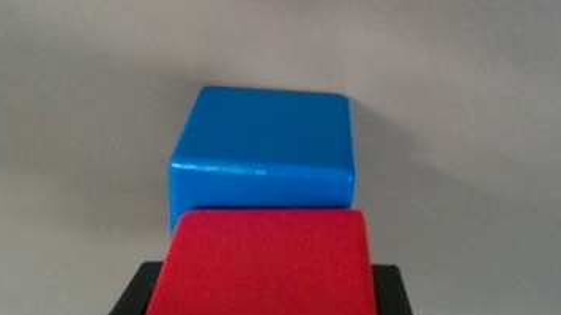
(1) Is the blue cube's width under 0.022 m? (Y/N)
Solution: N
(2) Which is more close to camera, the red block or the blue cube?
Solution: red block
